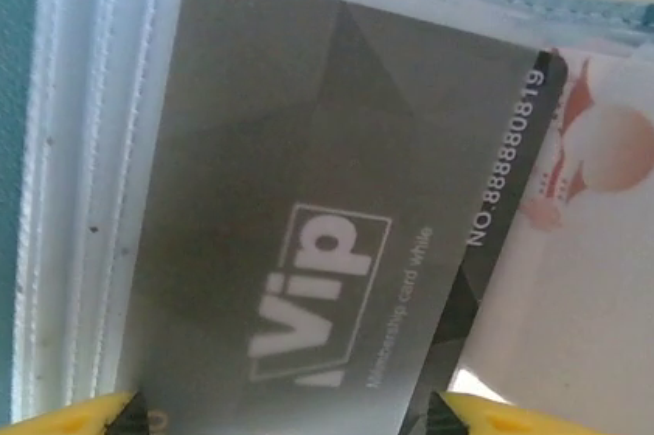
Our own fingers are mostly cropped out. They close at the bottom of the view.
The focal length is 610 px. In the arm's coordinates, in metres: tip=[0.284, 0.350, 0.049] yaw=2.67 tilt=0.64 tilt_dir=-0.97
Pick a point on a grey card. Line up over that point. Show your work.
Grey card: at (300, 247)
Where the gripper would land: (298, 414)
Error right in the picture ≈ 0.003 m
Error up in the picture ≈ 0.029 m
Picture right, in the arm's axes = (cos(yaw), sin(yaw)) = (cos(2.67), sin(2.67)) = (-0.891, 0.454)
Picture up, in the arm's axes = (-sin(yaw), cos(yaw)) = (-0.454, -0.891)
Move = error right · picture right + error up · picture up = 0.003 · (-0.891, 0.454) + 0.029 · (-0.454, -0.891) = (-0.016, -0.024) m
Target = tip + move = (0.284, 0.350) + (-0.016, -0.024) = (0.268, 0.326) m
Length of the move = √((-0.016)² + (-0.024)²) = 0.029 m
Lined up already (within 0.02 m)? 0.029 ≥ 0.02, so no
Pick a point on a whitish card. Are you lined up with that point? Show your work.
Whitish card: at (626, 263)
Where the gripper would land: (298, 414)
Error right in the picture ≈ 0.042 m
Error up in the picture ≈ 0.025 m
Picture right, in the arm's axes = (cos(yaw), sin(yaw)) = (cos(2.67), sin(2.67)) = (-0.891, 0.454)
Picture up, in the arm's axes = (-sin(yaw), cos(yaw)) = (-0.454, -0.891)
Move = error right · picture right + error up · picture up = 0.042 · (-0.891, 0.454) + 0.025 · (-0.454, -0.891) = (-0.049, -0.003) m
Target = tip + move = (0.284, 0.350) + (-0.049, -0.003) = (0.235, 0.347) m
Length of the move = √((-0.049)² + (-0.003)²) = 0.049 m
Lined up (within 0.02 m)? 0.049 ≥ 0.02, so no
